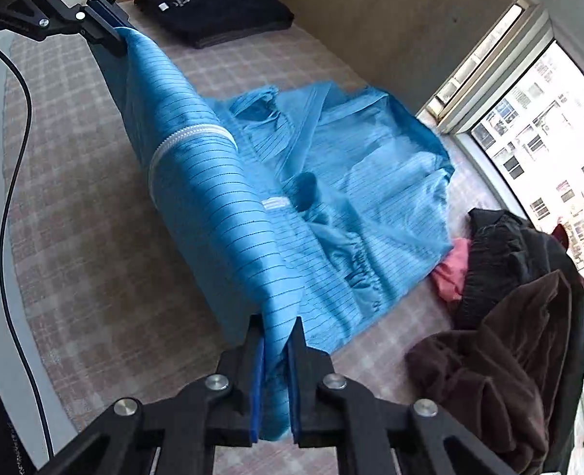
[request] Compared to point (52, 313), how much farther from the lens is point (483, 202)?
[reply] 0.258 m.
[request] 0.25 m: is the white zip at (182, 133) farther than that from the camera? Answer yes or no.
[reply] No.
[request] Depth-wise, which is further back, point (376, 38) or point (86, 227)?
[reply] Point (376, 38).
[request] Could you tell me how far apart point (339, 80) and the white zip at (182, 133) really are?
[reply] 0.416 m.
